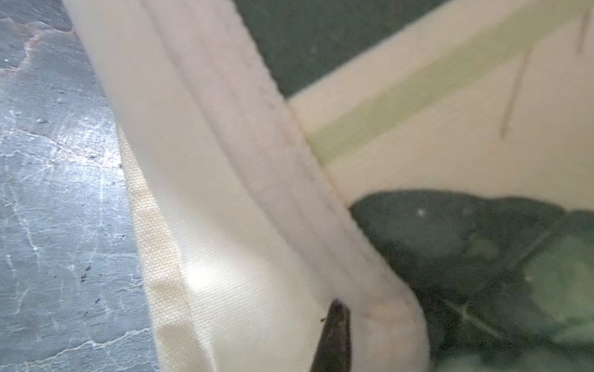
Pixel (109, 234) is how far from the camera?

20.0 centimeters

need distance pixel (31, 27) to pixel (94, 279)

11.8 centimeters

Given pixel (336, 369) and pixel (94, 279), return the one closer to the camera.

Pixel (336, 369)

Work out how far pixel (9, 315) is from the camera's viewpoint.

20.1 centimeters

Tell me which of pixel (89, 161) and pixel (31, 27) sits nearer to the lens.

Pixel (31, 27)

What is the distance between pixel (9, 315) and pixel (109, 234), measured point to point?

5.3 centimeters

Looking at this photo, what's the depth of pixel (85, 129)?

17.2 centimeters

